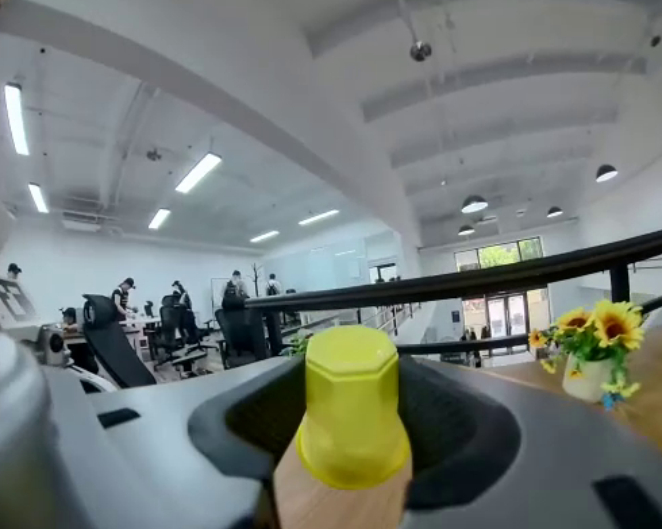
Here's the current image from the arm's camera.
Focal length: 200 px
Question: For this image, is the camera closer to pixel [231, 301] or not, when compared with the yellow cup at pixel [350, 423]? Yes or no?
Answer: no

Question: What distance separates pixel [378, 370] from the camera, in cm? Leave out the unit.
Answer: 9.0

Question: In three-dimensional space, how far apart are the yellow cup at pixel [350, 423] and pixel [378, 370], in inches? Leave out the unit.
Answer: 1.2

